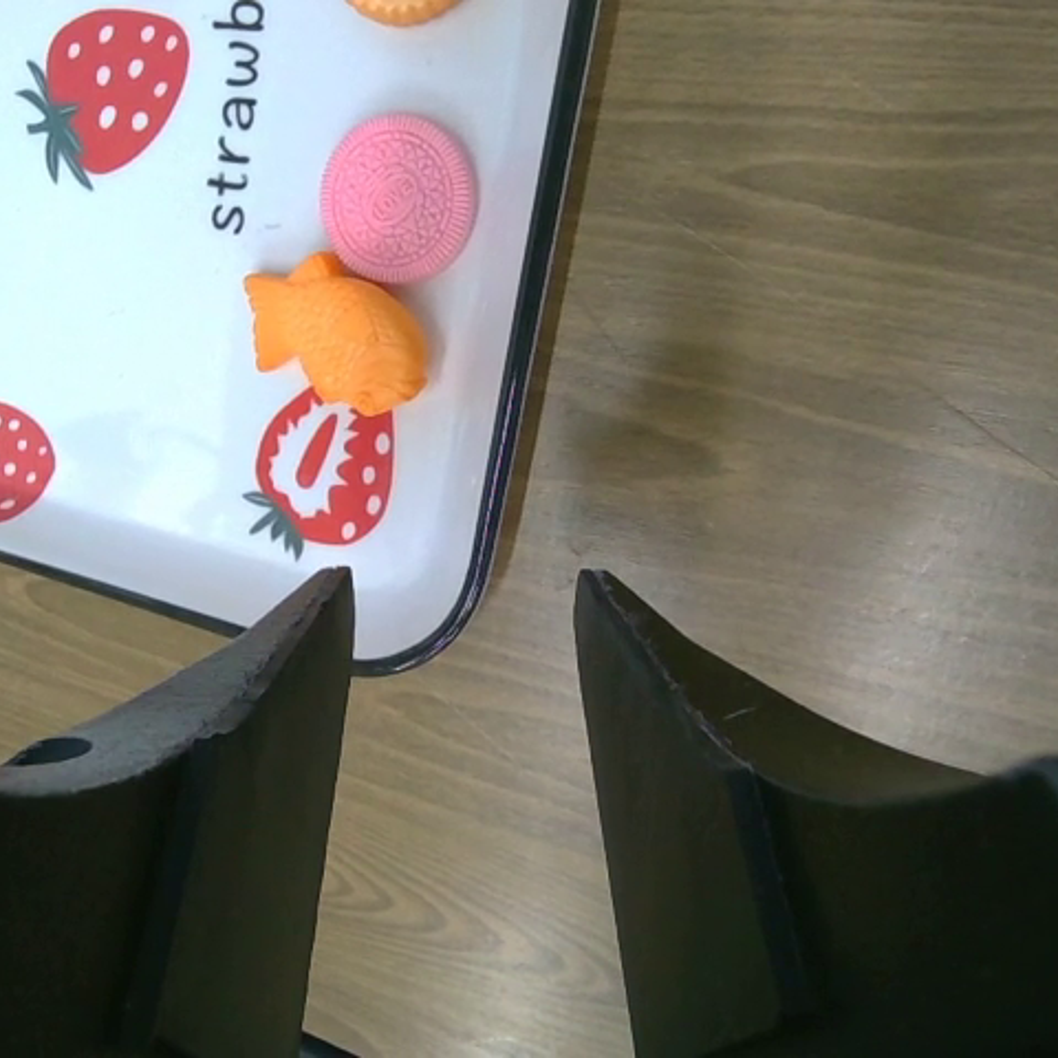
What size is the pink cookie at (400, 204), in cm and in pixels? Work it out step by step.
Real span ~ 4.3 cm
Edges: (400, 115), (400, 283)
Span in pixels = 283 - 115 = 168 px
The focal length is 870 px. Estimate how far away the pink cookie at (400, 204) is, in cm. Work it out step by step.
Depth = focal length * real span / span in pixels = 870 * 4.3 / 168 = 22.3 cm
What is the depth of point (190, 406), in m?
0.278
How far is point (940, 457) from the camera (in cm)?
21.2
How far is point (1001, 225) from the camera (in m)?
0.198
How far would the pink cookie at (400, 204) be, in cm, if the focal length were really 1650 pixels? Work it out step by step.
Depth = focal length * real span / span in pixels = 1650 * 4.3 / 168 = 42.2 cm
